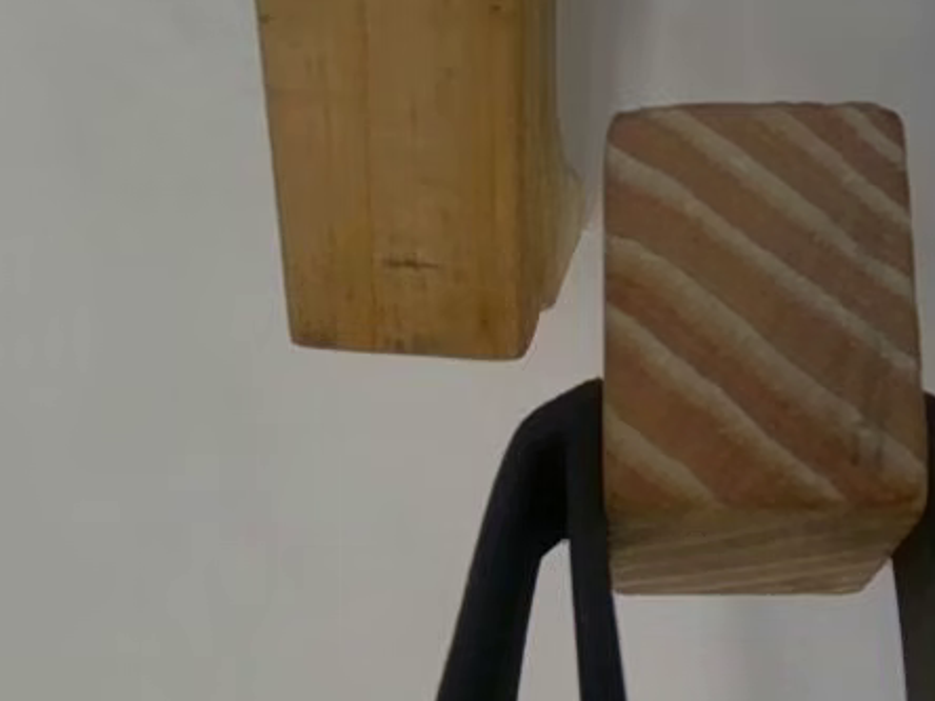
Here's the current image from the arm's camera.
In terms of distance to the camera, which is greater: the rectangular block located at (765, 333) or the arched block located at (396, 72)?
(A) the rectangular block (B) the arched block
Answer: (B) the arched block
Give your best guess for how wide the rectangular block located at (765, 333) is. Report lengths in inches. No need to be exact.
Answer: 1 inch.
